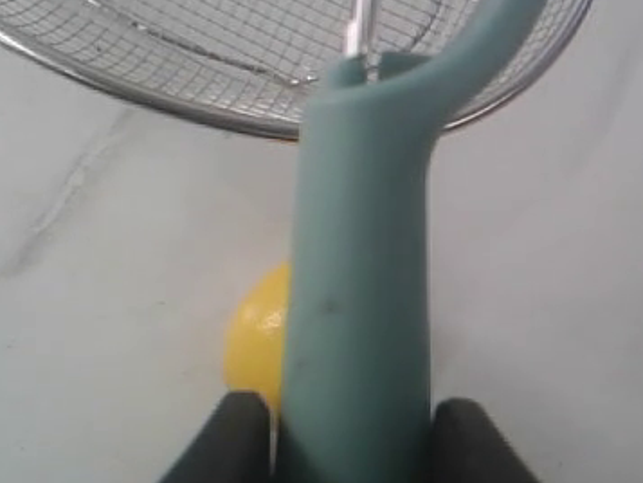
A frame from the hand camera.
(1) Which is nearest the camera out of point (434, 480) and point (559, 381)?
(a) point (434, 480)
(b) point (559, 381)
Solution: a
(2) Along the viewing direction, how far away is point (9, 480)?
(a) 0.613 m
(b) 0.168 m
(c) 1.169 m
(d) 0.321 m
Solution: d
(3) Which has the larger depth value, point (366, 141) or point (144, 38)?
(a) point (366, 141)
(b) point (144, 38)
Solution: b
